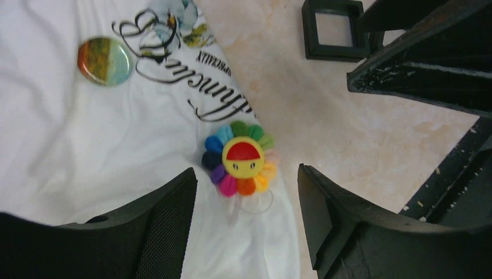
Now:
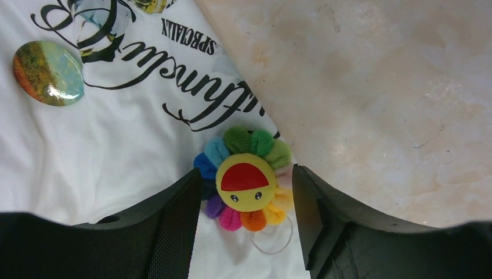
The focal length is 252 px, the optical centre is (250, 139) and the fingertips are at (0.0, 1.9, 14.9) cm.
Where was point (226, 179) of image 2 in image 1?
[231, 152]
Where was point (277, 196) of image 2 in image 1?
[265, 169]
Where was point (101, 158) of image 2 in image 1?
[126, 127]
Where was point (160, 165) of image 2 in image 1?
[178, 139]
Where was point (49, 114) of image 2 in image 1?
[87, 88]
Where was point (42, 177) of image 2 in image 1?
[59, 133]
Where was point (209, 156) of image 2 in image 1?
[219, 136]
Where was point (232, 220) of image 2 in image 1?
[230, 186]
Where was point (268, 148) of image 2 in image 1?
[260, 135]
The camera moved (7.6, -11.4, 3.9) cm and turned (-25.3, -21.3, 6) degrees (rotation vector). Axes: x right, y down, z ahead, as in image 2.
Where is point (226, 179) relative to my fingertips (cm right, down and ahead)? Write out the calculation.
In image 1: (231, 152)
Lens distortion: small
With the camera's turn undone = (231, 152) rotated by (25.3, 21.3, -6) degrees = (326, 29)
Parallax in y = 29 - 179 = -150 px
Pixels from centre = 29 - 139 = -110 px
Depth = (focal length * move down - pixels from centre * move ahead) / parallax = (252 * (-11.4) - (-110) * 3.9) / (-150) = (-2872.8 - (-429)) / (-150) = -2443.8 / (-150) = 16.3 cm
Right of the camera = (x - centre x) * depth / focal length = (226 - 250) * 16.3 / 252 = -1.6 cm
Down from the camera = (y - centre y) * depth / focal length = (179 - 139) * 16.3 / 252 = 2.6 cm
From the fingertips = (right, down, depth) - fingertips = (-1.6, 2.6, 16.3) - (0.0, 1.9, 14.9) = (-1.6, 0.7, 1.4) cm
Between the fingers? maybe
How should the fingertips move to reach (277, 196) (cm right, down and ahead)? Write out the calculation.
In image 1: (265, 169)
Lens distortion: small
With the camera's turn undone = (265, 169) rotated by (25.3, 21.3, -6) degrees = (368, 43)
Parallax in y = 43 - 196 = -153 px
Pixels from centre = 43 - 139 = -96 px
Depth = (focal length * move down - pixels from centre * move ahead) / parallax = (252 * (-11.4) - (-96) * 3.9) / (-153) = (-2872.8 - (-374.4)) / (-153) = -2498.4 / (-153) = 16.3 cm
Right of the camera = (x - centre x) * depth / focal length = (277 - 250) * 16.3 / 252 = 1.7 cm
Down from the camera = (y - centre y) * depth / focal length = (196 - 139) * 16.3 / 252 = 3.7 cm
From the fingertips = (right, down, depth) - fingertips = (1.7, 3.7, 16.3) - (0.0, 1.9, 14.9) = (1.7, 1.8, 1.4) cm
Between the fingers? no
